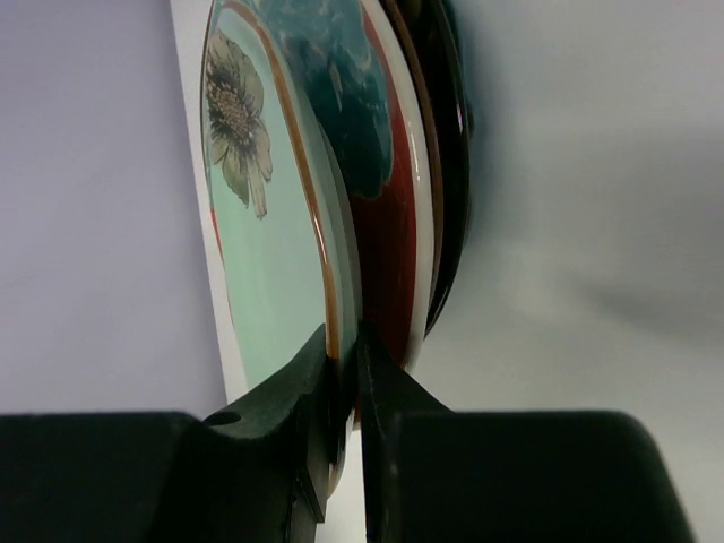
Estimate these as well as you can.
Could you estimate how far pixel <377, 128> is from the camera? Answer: about 13.6 cm
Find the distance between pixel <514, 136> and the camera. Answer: about 16.7 cm
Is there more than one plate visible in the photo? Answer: Yes, several plates are visible.
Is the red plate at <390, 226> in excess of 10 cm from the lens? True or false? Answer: true
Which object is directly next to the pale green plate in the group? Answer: A red and teal plate with a white rim is next to the pale green plate.
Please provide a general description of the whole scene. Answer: Several plates stand on edge, pressed closely together, between the dark fingers of a gripper. The nearest is pale green with a flower design and a brown rim, and behind it are a red and teal plate and darker ones. The surroundings are plain, pale grey and white surfaces.
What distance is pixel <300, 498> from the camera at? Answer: about 7.7 cm
